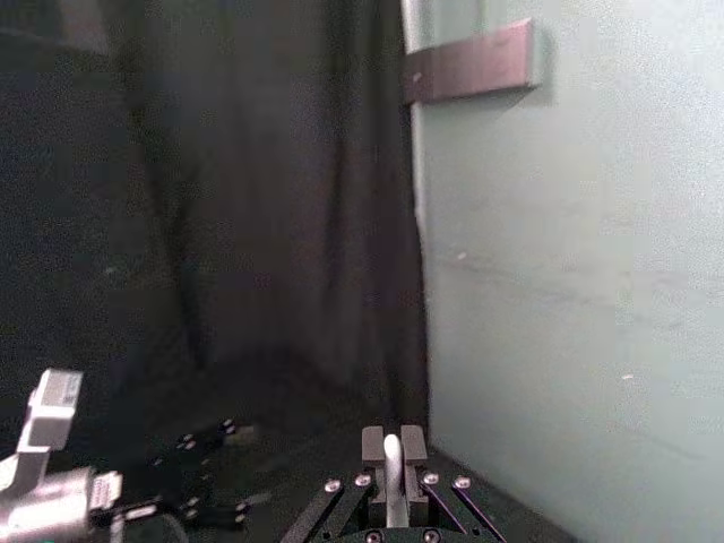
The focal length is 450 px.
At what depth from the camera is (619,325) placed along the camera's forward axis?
67.8 centimetres

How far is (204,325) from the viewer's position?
34.51 inches

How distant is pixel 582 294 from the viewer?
71.3 cm

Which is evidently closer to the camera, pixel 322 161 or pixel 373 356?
pixel 322 161

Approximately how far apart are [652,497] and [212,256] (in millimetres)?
853

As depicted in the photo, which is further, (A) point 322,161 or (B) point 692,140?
(A) point 322,161

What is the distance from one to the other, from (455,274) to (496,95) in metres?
0.347

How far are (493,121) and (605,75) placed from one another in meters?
0.187

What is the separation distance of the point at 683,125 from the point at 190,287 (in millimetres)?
815

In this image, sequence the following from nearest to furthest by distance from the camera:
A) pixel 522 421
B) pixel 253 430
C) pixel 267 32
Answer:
pixel 253 430 < pixel 267 32 < pixel 522 421

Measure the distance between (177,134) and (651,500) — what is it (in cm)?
98.5

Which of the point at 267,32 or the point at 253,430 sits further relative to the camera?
the point at 267,32

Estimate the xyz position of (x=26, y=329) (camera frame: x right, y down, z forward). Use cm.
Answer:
(-54.0, 9.3, 71.1)

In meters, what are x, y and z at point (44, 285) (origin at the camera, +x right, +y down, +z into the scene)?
(-0.510, 0.022, 0.710)

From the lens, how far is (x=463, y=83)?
0.749 meters

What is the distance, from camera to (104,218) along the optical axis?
0.732m

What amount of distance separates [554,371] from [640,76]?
0.479 meters

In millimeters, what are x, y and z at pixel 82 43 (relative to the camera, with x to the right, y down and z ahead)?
(-422, -345, 665)

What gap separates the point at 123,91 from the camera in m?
0.706

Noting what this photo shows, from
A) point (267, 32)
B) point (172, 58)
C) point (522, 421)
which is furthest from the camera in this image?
point (522, 421)

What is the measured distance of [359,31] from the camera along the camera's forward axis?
2.706 feet

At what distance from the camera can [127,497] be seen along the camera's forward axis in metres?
0.399

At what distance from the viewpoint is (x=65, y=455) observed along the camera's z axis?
659 mm
